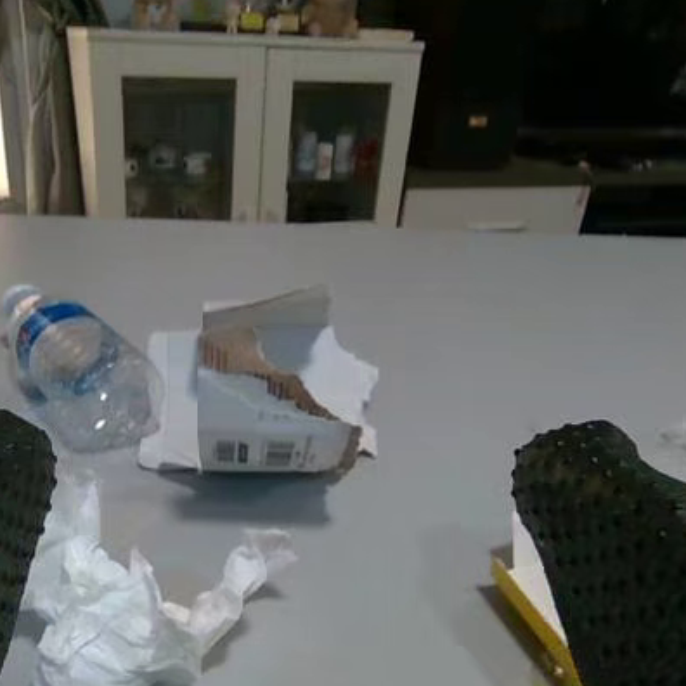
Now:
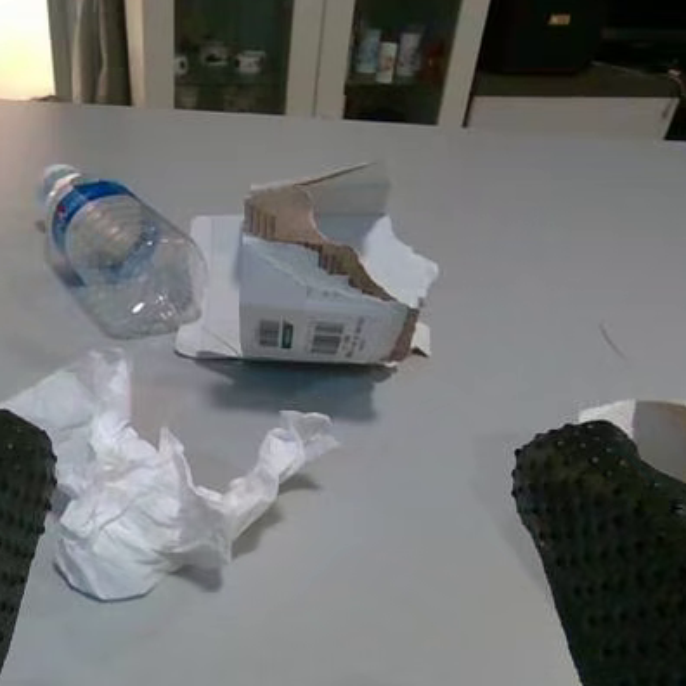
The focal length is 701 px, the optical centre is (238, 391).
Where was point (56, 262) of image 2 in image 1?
[19, 377]
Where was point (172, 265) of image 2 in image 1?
[131, 384]
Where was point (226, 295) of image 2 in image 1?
[183, 407]
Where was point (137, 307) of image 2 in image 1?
[100, 423]
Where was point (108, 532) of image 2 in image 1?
[83, 656]
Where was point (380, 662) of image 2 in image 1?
out of view
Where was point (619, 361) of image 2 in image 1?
hidden
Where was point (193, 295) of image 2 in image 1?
[152, 410]
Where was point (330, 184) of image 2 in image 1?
[276, 303]
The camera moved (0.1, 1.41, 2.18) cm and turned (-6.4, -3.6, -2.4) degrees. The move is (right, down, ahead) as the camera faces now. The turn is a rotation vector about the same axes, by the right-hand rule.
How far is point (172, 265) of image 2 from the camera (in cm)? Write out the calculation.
Match in image 1: (131, 384)
Lens distortion: small
Corrected for the turn = (131, 384) rotated by (6.4, 3.6, 2.4) degrees = (177, 302)
Disparity in y = 302 - 265 = 37 px
Pixels from centre = 302 - 391 = -89 px
Depth = (focal length * move down - pixels from centre * move ahead) / disparity = (701 * 1.41 - (-89) * 2.18) / 37 = (988.41 - (-194.02)) / 37 = 1182.43 / 37 = 32.0 cm
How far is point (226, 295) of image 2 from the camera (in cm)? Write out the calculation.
Match in image 1: (183, 407)
Lens distortion: small
Corrected for the turn = (183, 407) rotated by (6.4, 3.6, 2.4) degrees = (228, 327)
Disparity in y = 327 - 295 = 32 px
Pixels from centre = 327 - 391 = -64 px
Depth = (focal length * move down - pixels from centre * move ahead) / disparity = (701 * 1.41 - (-64) * 2.18) / 32 = (988.41 - (-139.52)) / 32 = 1127.93 / 32 = 35.2 cm
